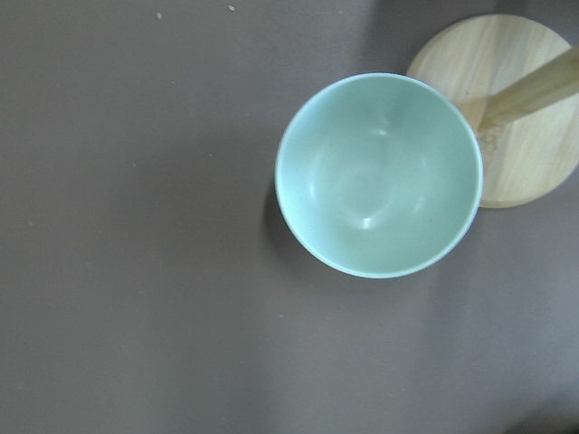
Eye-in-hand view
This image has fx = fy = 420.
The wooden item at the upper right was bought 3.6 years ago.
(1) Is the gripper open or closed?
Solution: It can't be told, because no gripper fingers are clearly visible in the photo.
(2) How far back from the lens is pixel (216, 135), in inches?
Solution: From the viewpoint of this photo, pixel (216, 135) is 13.0 inches away.
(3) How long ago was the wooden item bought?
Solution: 3.6 years ago
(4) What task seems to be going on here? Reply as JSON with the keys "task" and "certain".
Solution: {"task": "unclear; possibly handling the bowl or hanging something on the wooden stand", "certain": false}
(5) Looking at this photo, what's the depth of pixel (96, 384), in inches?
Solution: The depth of pixel (96, 384) is 12.7 inches.
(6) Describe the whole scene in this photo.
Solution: A pale blue-green bowl, empty, sits on a plain dark grey-brown surface, seen from above. Beside it, at the upper right, is a round light-wood base with a wooden post rising from it. A few small light specks lie on the surface, and a dark blurry patch shows in the lower right corner.
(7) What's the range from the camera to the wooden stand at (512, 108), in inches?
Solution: In this image, the depth of the wooden stand at (512, 108) is roughly 11.4 inches.
